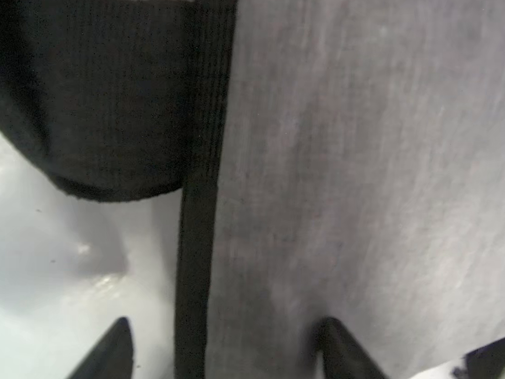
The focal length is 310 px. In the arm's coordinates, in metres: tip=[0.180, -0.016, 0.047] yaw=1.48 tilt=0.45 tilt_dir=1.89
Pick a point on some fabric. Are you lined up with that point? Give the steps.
Fabric: at (453, 87)
Going straight down, the gripper lands at: (201, 270)
Offset right in the image ≈ 0.071 m
Offset up in the image ≈ 0.069 m
Image right, in the arm's axes = (cos(yaw), sin(yaw)) = (cos(1.48), sin(1.48)) = (0.091, 0.996)
Image up, in the arm's axes = (-sin(yaw), cos(yaw)) = (-0.996, 0.091)
Move = offset right * image right + offset up * image up = 0.071 * (0.091, 0.996) + 0.069 * (-0.996, 0.091) = (-0.062, 0.077) m
New position = tip + move = (0.180, -0.016) + (-0.062, 0.077) = (0.118, 0.061) m
Length of the move = sqrt((-0.062)^2 + 0.077^2) = 0.099 m
Lined up (within 0.02 m)? 0.099 >= 0.02, so no
